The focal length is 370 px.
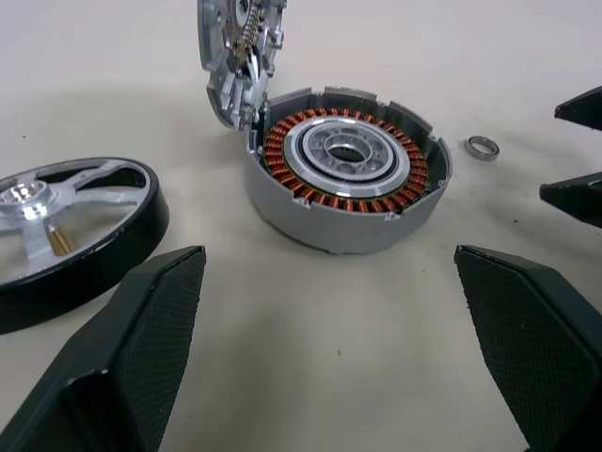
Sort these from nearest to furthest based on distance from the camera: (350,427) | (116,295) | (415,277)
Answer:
1. (116,295)
2. (350,427)
3. (415,277)

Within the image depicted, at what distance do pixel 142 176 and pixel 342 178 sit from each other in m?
0.081

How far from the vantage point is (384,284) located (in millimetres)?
150

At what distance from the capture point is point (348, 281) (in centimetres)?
15.0

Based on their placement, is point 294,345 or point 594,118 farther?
point 594,118

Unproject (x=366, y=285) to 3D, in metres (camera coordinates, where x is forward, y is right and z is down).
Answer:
(0.149, 0.026, 0.023)

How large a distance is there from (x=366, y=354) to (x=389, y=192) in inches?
2.63

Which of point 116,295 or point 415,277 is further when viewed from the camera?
point 415,277

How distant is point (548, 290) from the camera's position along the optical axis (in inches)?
2.72

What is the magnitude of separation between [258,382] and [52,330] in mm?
75

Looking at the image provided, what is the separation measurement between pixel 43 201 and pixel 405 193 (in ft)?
0.453

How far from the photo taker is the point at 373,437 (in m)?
0.110

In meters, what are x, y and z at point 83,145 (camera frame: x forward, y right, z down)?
(0.192, -0.115, -0.044)

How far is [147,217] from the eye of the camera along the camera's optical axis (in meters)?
0.130

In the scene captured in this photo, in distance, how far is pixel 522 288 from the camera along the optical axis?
0.240 ft

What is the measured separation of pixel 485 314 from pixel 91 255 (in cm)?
11.5

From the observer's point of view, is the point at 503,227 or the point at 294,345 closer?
the point at 294,345

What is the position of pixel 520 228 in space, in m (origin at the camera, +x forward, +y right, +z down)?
(0.181, 0.108, 0.000)

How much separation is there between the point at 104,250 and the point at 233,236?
2.09 inches

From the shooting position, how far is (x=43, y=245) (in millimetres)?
127

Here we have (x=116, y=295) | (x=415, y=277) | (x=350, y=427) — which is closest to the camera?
(x=116, y=295)

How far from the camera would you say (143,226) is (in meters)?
0.128

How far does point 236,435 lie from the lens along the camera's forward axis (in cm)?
10.3
